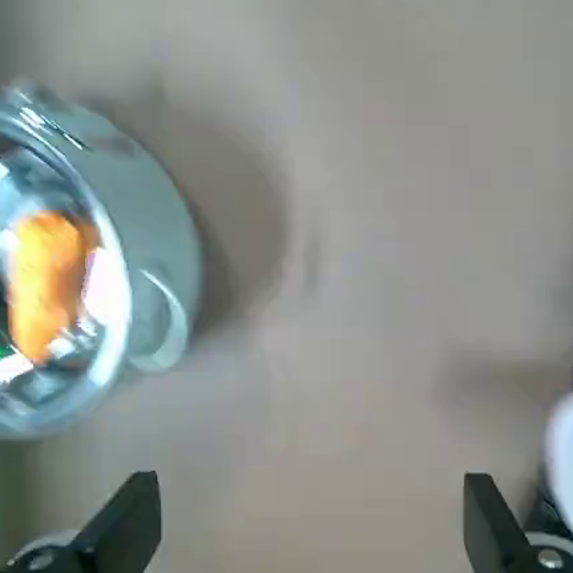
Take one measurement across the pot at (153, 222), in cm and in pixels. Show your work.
Physical span: about 25.8 cm
Edges: (59, 100), (59, 430)
Span in pixels = 430 - 100 = 330 px
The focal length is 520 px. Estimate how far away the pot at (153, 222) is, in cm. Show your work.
Depth = focal length * physical span / span in pixels = 520 * 25.8 / 330 = 40.7 cm
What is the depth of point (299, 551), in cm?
52.2
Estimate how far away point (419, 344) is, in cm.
45.5
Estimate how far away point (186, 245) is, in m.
0.434
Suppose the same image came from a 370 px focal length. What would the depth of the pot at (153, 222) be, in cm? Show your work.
Depth = focal length * physical span / span in pixels = 370 * 25.8 / 330 = 28.9 cm
